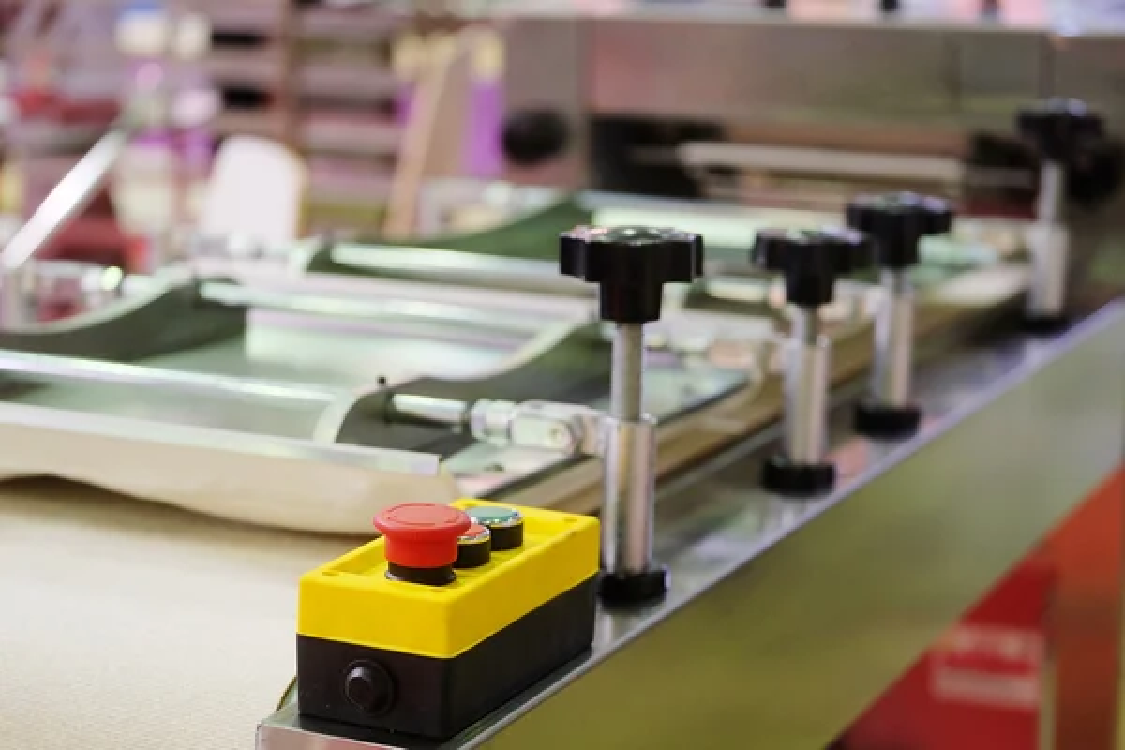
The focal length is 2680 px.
(1) gripper aperture needed for the machine control panel near (447, 615)?
Solution: Around 3.3 inches, I'd say.
(2) Please, the length of the industrial machine part near (627, 419)?
Solution: It comes to about 6.3 inches.
(3) between the yellow plastic housing near (454, 604) and the metal rod near (368, 308) which is further from camera
Solution: Farther: the metal rod
